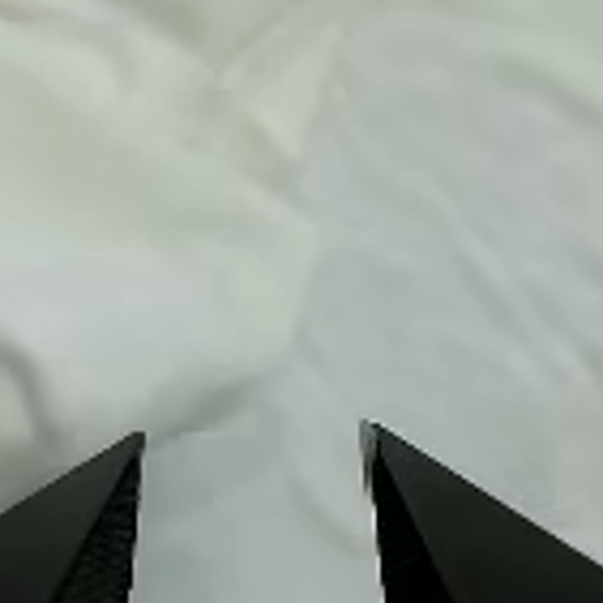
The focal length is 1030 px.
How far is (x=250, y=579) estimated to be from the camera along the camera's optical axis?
0.30 meters

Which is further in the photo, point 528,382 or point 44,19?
point 528,382

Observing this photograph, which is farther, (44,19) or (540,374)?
(540,374)

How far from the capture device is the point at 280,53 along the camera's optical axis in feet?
0.82

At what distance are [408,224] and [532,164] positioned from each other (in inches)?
1.61

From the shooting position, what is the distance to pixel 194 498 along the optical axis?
0.28m

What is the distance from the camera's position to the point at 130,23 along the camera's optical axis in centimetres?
22.6

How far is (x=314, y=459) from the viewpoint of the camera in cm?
29.3

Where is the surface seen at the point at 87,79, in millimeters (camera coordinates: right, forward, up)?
(-47, 223, 49)

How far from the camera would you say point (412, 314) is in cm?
29.0

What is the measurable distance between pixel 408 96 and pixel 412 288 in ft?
0.17

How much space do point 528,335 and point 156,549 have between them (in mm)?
125

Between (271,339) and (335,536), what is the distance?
0.07 meters

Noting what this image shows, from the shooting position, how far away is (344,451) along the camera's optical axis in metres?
0.30

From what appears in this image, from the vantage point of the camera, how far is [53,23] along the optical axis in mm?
218

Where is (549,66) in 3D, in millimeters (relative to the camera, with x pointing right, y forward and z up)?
(67, 283, 64)

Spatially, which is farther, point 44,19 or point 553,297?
point 553,297

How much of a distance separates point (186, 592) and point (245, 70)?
147mm

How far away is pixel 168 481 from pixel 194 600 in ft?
0.14

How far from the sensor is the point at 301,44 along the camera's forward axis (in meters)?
0.25

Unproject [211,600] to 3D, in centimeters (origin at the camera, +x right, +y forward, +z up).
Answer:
(-2.6, 29.5, -8.7)
